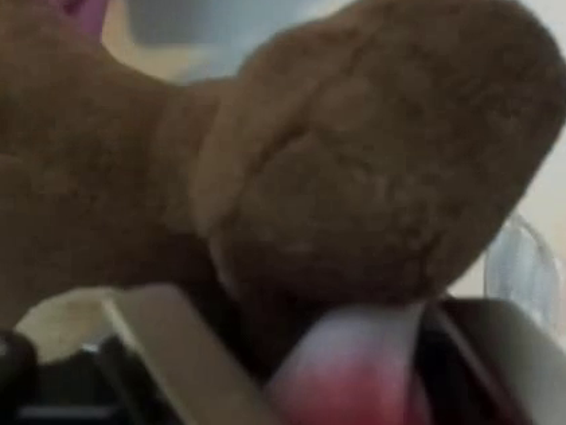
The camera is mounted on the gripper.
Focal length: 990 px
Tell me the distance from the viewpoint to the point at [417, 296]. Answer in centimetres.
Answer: I'd say 13 cm.
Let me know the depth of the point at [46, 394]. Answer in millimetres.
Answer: Estimated at 113 mm.
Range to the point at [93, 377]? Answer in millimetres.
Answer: 121 mm, roughly.
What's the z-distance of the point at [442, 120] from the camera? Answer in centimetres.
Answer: Somewhere near 12 cm.
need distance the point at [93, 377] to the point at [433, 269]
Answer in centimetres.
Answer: It's about 4 cm.
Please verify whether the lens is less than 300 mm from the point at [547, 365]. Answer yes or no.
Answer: yes
